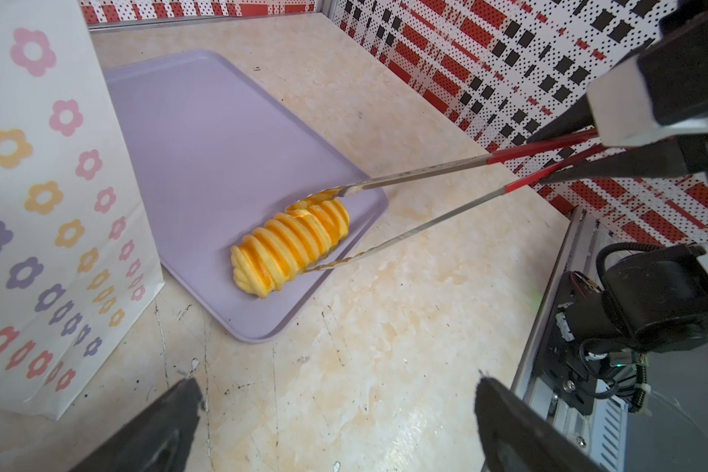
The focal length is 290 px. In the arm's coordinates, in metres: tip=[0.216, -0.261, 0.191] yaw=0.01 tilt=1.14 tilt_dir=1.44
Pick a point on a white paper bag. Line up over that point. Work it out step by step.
White paper bag: at (42, 278)
Where the gripper would land: (269, 439)
Offset right in the image ≈ -0.128 m
Offset up in the image ≈ 0.050 m
Image right, in the arm's axes = (cos(yaw), sin(yaw)) = (cos(0.01), sin(0.01)) = (1.000, 0.010)
Image up, in the arm's axes = (-sin(yaw), cos(yaw)) = (-0.010, 1.000)
Move = offset right × image right + offset up × image up = -0.128 × (1.000, 0.010) + 0.050 × (-0.010, 1.000) = (-0.129, 0.049) m
Goal = tip + move = (0.216, -0.261) + (-0.129, 0.049) = (0.087, -0.212) m
Distance to move = √((-0.129)² + 0.049²) = 0.138 m
Lined up to begin with (within 0.02 m)? 0.138 ≥ 0.02, so no
